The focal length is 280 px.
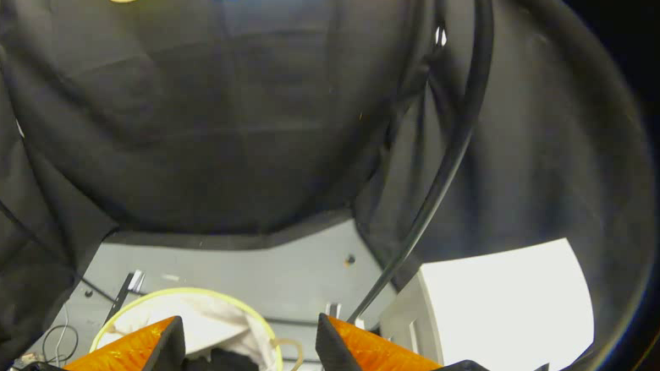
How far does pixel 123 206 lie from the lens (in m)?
0.885

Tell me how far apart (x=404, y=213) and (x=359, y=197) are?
0.259 m

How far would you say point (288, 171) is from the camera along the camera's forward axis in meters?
1.017

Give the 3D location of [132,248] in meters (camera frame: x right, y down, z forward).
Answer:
(-0.922, 0.334, 0.998)

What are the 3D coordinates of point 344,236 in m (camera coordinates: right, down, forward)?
(0.073, 0.257, 1.216)

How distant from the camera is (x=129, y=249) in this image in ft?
3.239

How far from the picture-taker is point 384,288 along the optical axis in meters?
0.988

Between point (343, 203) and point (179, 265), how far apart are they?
804mm

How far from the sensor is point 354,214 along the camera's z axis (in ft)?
4.214

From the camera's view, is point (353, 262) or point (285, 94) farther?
point (353, 262)

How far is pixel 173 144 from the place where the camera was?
82.1cm

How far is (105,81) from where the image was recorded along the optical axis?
24.02 inches

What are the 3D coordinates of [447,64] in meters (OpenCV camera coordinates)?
(0.463, -0.491, 0.831)

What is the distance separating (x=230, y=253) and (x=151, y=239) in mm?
420

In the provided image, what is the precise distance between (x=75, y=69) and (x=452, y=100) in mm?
1315

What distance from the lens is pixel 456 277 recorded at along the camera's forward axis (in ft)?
1.396

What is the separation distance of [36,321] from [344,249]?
5.110 ft

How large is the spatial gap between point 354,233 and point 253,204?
488 millimetres

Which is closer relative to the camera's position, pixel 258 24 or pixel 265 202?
pixel 258 24

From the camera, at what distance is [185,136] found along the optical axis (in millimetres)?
817

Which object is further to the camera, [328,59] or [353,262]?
[353,262]
